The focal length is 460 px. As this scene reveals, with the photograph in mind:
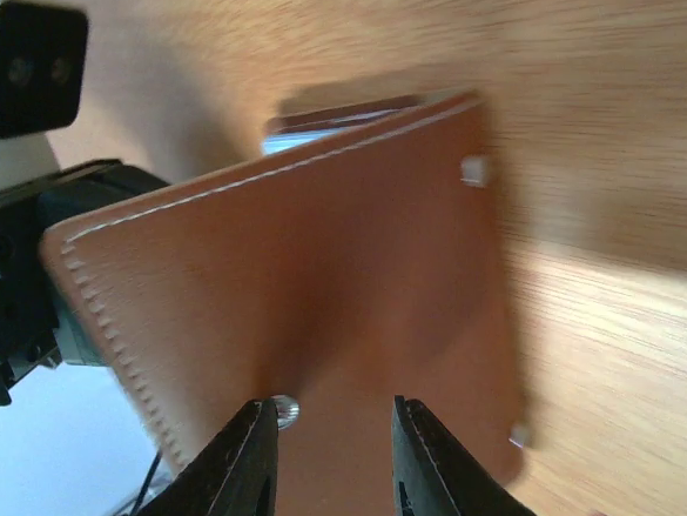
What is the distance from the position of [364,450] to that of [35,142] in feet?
0.538

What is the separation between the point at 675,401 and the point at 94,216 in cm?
11.9

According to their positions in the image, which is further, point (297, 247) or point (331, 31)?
point (331, 31)

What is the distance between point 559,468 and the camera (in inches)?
5.05

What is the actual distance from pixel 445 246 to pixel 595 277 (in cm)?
3.1

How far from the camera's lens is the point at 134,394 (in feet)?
0.290

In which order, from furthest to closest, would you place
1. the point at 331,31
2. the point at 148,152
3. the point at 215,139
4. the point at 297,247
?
the point at 148,152 → the point at 215,139 → the point at 331,31 → the point at 297,247

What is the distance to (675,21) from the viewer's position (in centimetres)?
6.9

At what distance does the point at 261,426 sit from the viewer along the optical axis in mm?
84

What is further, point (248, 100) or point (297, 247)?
point (248, 100)

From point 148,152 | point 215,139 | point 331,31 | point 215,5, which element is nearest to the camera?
point 331,31

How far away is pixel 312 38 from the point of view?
12.0 cm

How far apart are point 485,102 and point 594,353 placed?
60 mm

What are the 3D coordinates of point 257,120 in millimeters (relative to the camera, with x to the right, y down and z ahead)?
(-29, -46, 153)

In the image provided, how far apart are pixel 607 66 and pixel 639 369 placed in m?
0.062

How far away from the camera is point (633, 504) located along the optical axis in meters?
0.116

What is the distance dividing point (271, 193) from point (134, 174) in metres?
0.115

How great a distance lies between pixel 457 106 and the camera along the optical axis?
0.093 meters

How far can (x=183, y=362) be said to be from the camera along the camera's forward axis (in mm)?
89

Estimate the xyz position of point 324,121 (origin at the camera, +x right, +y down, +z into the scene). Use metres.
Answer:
(-0.005, -0.039, 0.131)

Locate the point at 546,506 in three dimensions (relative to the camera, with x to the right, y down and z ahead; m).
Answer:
(0.061, 0.075, 0.139)

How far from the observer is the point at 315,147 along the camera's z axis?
0.277 feet

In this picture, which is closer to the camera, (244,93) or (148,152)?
(244,93)
